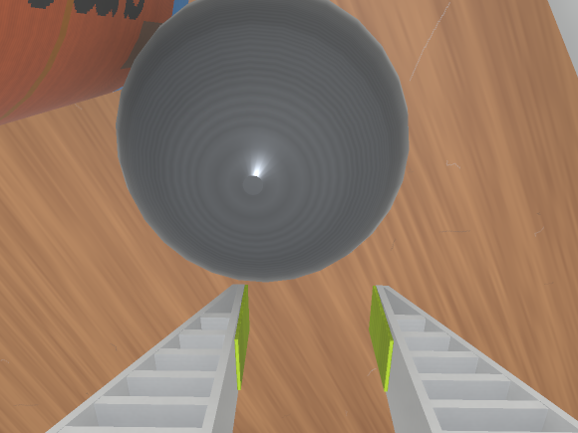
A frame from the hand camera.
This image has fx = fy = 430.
The camera is separated from the ball near (262, 132) by 2.6 inches.
From the lens, the spot at (529, 228) is about 5.5 inches away.
Straight-line distance, the ball near (262, 132) to the spot at (80, 197): 3.8 inches.
